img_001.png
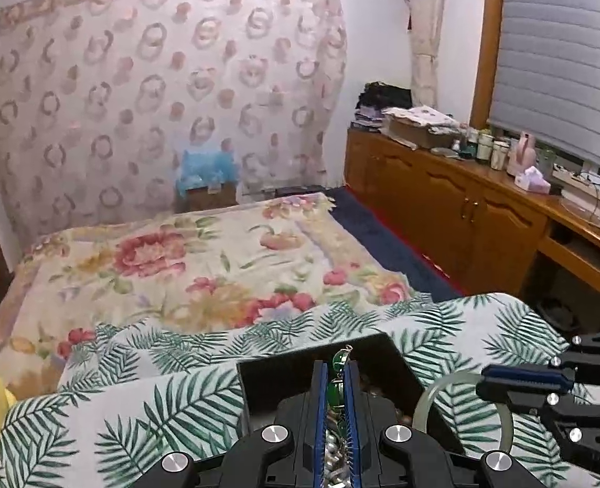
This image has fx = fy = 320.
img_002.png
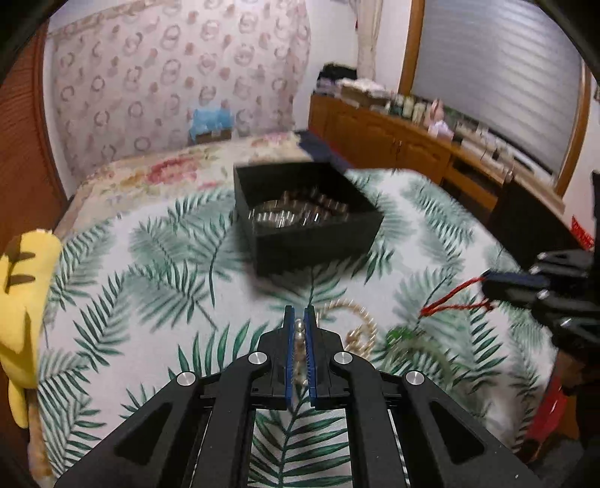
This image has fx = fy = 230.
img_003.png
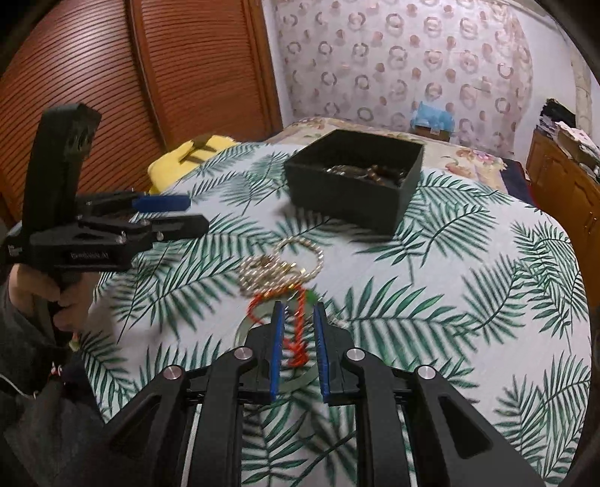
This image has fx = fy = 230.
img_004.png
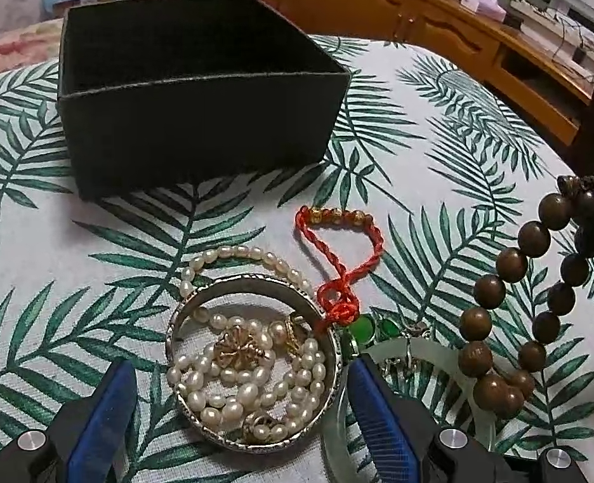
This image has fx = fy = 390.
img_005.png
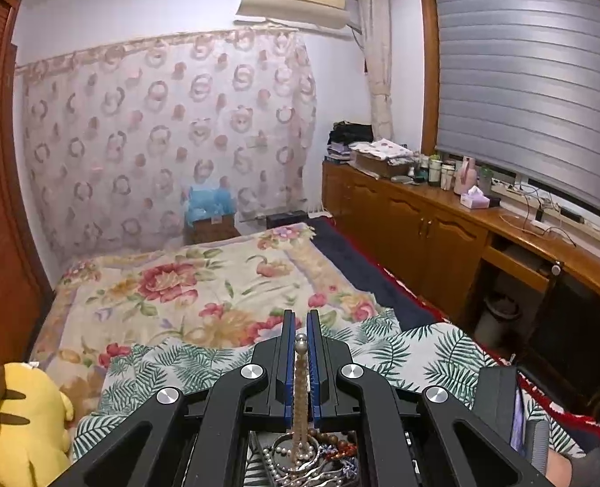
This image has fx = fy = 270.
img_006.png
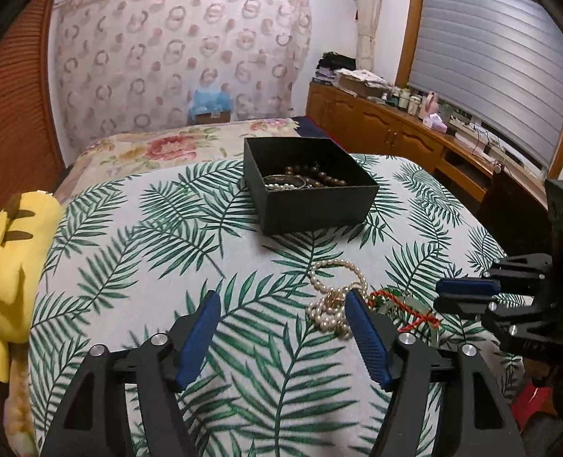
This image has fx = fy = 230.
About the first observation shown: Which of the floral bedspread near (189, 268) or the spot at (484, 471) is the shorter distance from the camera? the spot at (484, 471)
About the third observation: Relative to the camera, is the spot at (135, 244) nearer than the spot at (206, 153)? yes
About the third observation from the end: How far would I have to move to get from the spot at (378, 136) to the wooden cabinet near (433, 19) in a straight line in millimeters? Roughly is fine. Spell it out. one thousand two hundred ninety-two millimetres
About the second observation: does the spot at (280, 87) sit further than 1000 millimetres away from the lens yes
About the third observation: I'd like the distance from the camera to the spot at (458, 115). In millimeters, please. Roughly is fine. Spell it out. one thousand three hundred forty millimetres
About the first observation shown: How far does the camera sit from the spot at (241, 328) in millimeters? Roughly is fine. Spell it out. seven hundred twenty-six millimetres
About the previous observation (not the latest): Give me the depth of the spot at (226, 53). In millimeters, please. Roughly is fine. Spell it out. one thousand five hundred sixty-six millimetres
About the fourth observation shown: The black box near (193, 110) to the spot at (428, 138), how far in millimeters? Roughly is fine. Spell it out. one hundred eighty-two millimetres
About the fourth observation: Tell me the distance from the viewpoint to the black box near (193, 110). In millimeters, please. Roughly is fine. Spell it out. one hundred forty-nine millimetres
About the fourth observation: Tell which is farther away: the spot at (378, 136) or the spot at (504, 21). the spot at (504, 21)
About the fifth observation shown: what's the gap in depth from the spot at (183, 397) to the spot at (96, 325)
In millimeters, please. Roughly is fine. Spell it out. six hundred seventy-eight millimetres
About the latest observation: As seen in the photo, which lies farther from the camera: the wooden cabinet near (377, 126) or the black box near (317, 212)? the wooden cabinet
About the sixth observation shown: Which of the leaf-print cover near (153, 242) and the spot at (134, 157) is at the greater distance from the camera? the spot at (134, 157)
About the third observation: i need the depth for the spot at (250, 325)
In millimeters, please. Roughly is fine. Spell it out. one hundred seventy-four millimetres
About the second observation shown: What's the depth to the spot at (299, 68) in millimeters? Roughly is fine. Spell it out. one thousand six hundred three millimetres
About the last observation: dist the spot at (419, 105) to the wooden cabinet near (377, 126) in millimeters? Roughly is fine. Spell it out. four hundred fourteen millimetres
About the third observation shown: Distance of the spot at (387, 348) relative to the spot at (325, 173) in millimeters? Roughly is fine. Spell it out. one hundred sixty millimetres
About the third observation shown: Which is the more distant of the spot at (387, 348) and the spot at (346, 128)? the spot at (346, 128)
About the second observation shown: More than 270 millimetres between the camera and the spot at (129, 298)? no
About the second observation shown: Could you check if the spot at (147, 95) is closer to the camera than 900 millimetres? no
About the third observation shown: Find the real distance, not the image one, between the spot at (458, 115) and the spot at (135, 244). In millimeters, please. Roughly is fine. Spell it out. two thousand two hundred nineteen millimetres
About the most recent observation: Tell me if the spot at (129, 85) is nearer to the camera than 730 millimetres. no
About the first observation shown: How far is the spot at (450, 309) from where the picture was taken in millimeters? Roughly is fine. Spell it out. three hundred sixty-nine millimetres
